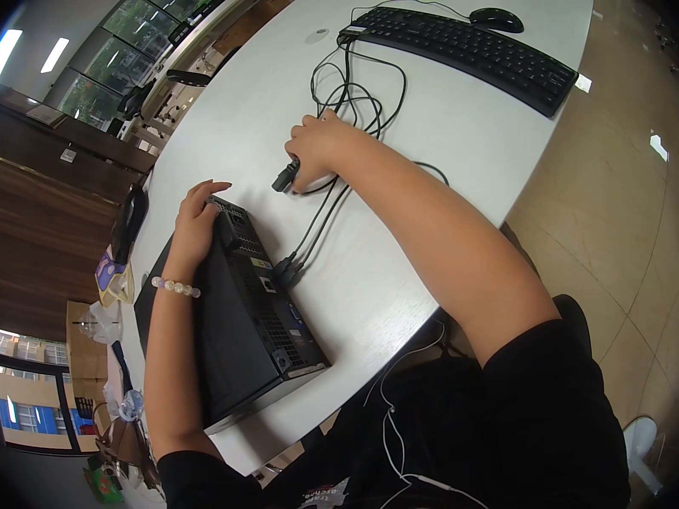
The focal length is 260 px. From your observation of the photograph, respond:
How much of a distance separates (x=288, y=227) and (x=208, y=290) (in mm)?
148

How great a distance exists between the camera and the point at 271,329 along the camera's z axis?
0.257 m

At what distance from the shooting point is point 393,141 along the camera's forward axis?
0.317m

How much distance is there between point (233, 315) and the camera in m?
0.254

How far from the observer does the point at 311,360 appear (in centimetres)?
26.7

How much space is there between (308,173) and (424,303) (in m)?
0.194

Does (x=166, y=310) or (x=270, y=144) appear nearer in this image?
(x=166, y=310)

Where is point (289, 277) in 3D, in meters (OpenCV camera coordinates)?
(-0.062, 0.029, 0.324)

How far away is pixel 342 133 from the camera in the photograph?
26.3 cm

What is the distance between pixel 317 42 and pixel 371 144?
45.4 centimetres

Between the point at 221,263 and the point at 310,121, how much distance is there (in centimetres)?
21.7

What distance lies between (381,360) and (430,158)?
0.244 meters

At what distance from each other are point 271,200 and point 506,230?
19.17 inches

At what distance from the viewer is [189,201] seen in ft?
0.951

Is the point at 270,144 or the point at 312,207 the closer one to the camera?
the point at 312,207

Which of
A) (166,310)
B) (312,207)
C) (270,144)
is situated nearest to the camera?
(166,310)

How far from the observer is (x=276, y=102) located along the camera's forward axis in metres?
0.477

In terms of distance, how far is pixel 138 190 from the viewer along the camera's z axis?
668 mm

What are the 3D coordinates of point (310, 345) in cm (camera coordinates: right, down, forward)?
(-3.4, 10.6, 29.0)

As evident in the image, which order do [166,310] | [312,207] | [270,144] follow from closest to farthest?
[166,310] < [312,207] < [270,144]

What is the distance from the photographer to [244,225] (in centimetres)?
37.7

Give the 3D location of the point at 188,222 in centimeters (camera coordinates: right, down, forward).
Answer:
(-18.0, -3.9, 27.2)
